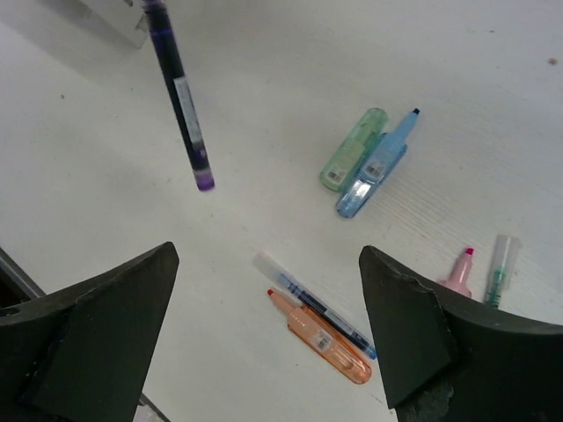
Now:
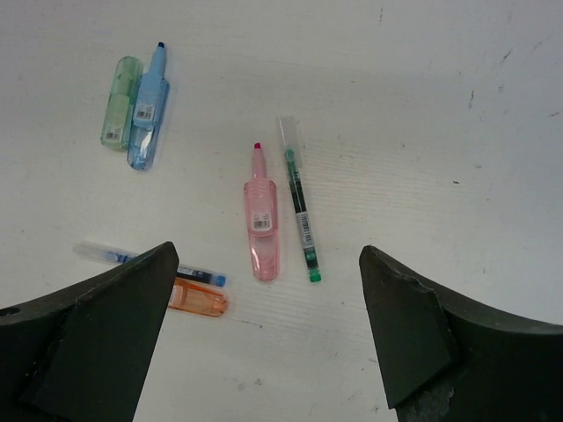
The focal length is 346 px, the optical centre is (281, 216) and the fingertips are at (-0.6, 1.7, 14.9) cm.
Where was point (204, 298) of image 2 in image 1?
[352, 361]
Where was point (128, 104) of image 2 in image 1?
[361, 154]
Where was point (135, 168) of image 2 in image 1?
[339, 212]
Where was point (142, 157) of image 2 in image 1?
[352, 207]
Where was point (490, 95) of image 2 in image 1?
out of view
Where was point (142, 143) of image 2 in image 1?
[355, 193]
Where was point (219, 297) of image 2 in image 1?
[366, 368]
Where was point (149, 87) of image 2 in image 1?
[389, 148]
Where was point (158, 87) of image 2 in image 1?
[398, 151]
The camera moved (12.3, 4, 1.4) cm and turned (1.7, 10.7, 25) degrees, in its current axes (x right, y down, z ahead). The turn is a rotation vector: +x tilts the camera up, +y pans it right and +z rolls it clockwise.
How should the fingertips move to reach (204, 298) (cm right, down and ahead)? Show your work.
Same point in image 1: (352, 361)
Lens distortion: small
With the camera's turn undone = (352, 361) rotated by (-1.7, -10.7, -25) degrees = (344, 338)
Shift in x = 344 - 204 = 140 px
Pixels from centre = 344 - 281 = 63 px
Depth = (focal length * move right - pixels from centre * move ahead) / shift = (346 * 12.3 - 63 * 1.4) / 140 = (4255.8 - 88.2) / 140 = 4167.6 / 140 = 29.8 cm
Right of the camera = (x - centre x) * depth / focal length = (204 - 281) * 29.8 / 346 = -6.6 cm
Down from the camera = (y - centre y) * depth / focal length = (298 - 216) * 29.8 / 346 = 7.1 cm
Offset = (right, down, depth) - fingertips = (-6.6, 7.1, 29.8) - (-0.6, 1.7, 14.9) = (-6.0, 5.4, 14.9) cm
Between the fingers? no
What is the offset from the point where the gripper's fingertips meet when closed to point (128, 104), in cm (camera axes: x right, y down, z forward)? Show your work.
Same point in image 1: (361, 154)
Lens distortion: small
With the camera's turn undone = (361, 154) rotated by (-1.7, -10.7, -25) degrees = (266, 152)
Shift in x = 266 - 128 = 138 px
Pixels from centre = 266 - 281 = -15 px
Depth = (focal length * move right - pixels from centre * move ahead) / shift = (346 * 12.3 - (-15) * 1.4) / 138 = (4255.8 - (-21)) / 138 = 4276.8 / 138 = 31.0 cm
Right of the camera: about -13.9 cm
Down from the camera: about -10.1 cm
Offset = (right, down, depth) - fingertips = (-13.9, -10.1, 31.0) - (-0.6, 1.7, 14.9) = (-13.3, -11.8, 16.1) cm
Between the fingers? no
